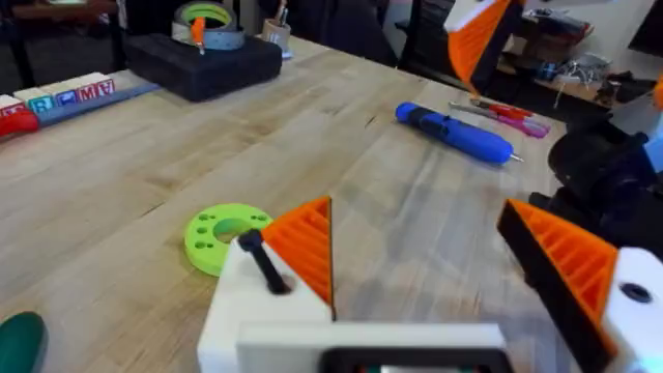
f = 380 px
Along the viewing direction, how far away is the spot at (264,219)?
39 cm.
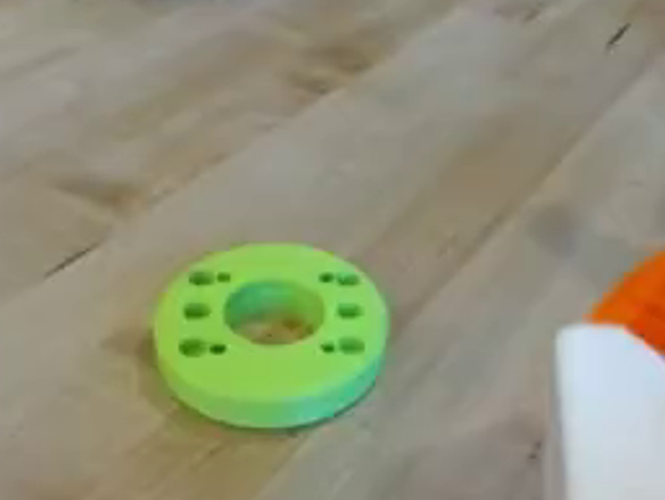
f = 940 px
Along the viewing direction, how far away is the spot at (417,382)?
38 cm.
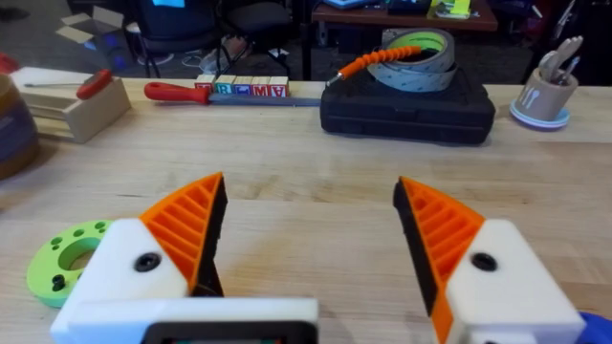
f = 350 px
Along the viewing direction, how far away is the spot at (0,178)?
44 cm.
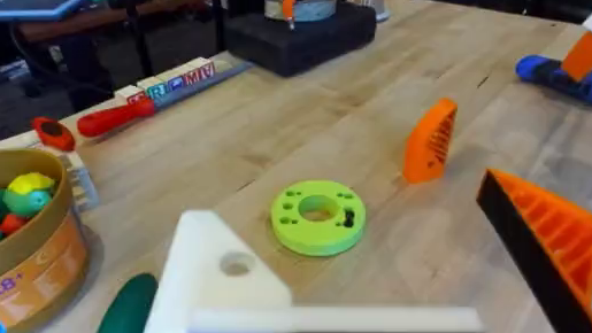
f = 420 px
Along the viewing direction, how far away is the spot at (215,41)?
310 cm.
